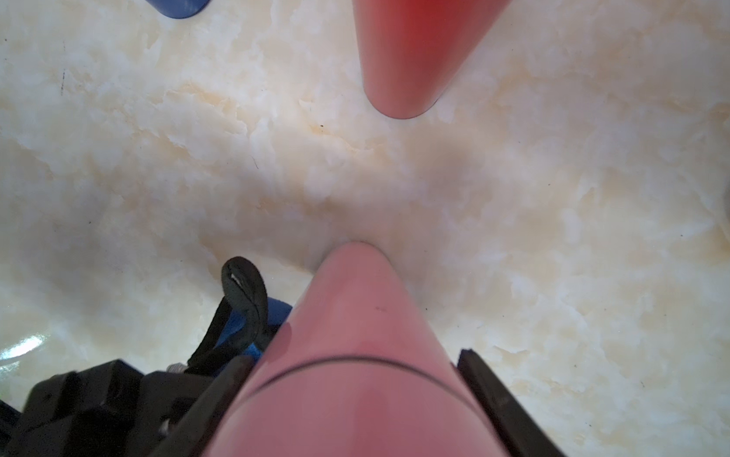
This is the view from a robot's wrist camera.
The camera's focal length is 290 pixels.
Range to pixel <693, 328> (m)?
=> The camera is 0.243 m from pixel <693, 328>.
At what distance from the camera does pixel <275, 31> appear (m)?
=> It's roughly 0.243 m from the lens.
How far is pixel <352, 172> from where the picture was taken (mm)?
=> It's 246 mm away.
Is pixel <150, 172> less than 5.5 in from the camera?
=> no
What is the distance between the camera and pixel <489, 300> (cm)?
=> 24.8 cm or so.
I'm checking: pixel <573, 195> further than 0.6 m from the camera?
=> no
